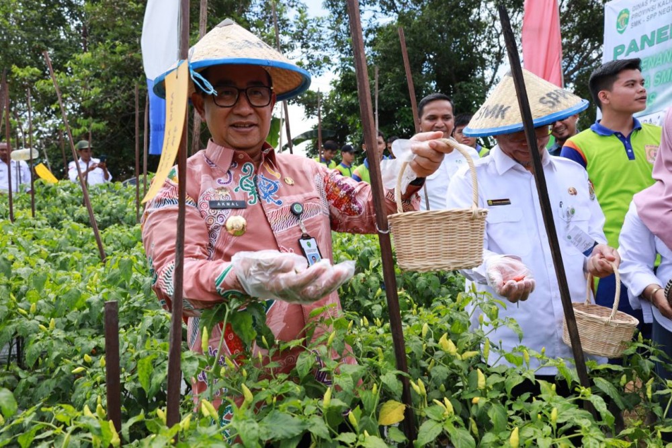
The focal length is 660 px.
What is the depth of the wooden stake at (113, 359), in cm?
125.3
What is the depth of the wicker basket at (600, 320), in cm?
225.4
